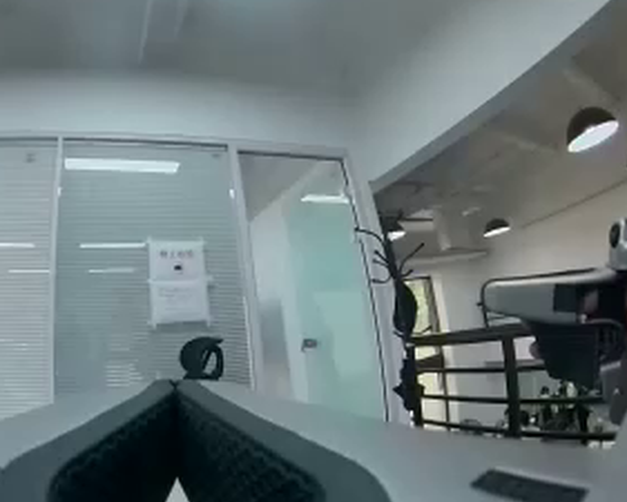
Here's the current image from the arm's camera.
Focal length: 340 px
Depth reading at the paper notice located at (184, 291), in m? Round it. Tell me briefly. Roughly 1.7m from the viewpoint.
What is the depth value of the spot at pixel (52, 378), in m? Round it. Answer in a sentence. I'd say 1.3m.
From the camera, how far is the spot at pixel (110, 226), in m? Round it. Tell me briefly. 1.6m, roughly.
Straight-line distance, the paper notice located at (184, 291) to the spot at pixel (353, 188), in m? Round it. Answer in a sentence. I get 1.5m.
